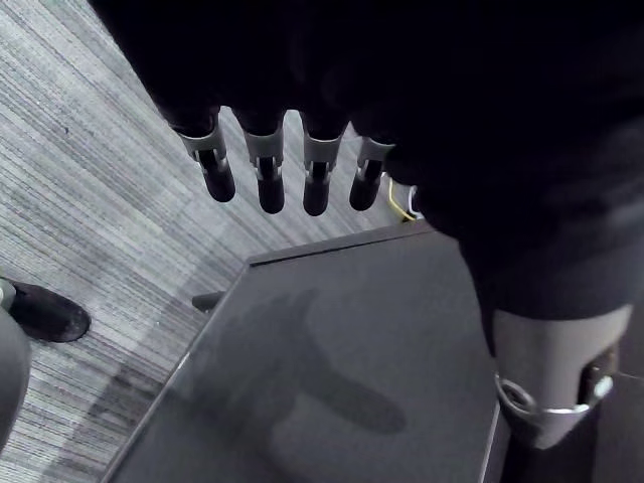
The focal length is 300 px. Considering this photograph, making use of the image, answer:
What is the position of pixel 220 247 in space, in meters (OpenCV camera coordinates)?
(-0.218, -0.005, 0.611)

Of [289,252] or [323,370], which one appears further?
[289,252]

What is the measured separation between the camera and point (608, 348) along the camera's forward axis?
0.163ft

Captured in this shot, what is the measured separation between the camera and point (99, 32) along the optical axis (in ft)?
1.65

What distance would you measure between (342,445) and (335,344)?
0.06m

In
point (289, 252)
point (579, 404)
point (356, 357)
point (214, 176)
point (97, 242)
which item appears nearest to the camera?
point (579, 404)

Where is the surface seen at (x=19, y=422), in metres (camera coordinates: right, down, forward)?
(-0.442, 0.248, 0.419)

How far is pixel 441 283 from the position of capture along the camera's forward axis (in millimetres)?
161

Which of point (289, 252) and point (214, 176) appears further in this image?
point (289, 252)

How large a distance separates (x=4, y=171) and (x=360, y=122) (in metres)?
0.60

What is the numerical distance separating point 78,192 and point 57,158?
5.7 cm

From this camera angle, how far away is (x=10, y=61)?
0.43 m

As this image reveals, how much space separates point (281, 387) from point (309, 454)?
0.05 meters

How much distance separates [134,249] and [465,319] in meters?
0.55

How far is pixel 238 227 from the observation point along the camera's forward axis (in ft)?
2.09

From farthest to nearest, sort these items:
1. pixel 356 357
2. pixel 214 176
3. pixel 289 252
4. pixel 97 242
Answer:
pixel 97 242 > pixel 289 252 > pixel 356 357 > pixel 214 176

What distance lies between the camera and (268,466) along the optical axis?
0.17 metres

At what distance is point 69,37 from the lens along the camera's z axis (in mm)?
478

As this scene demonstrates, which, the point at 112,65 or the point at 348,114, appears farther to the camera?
the point at 112,65

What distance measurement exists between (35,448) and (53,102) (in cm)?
52.0

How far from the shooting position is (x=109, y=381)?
0.49 m

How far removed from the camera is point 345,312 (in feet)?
0.65

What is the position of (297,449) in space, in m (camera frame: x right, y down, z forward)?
(-0.017, 0.107, 0.161)
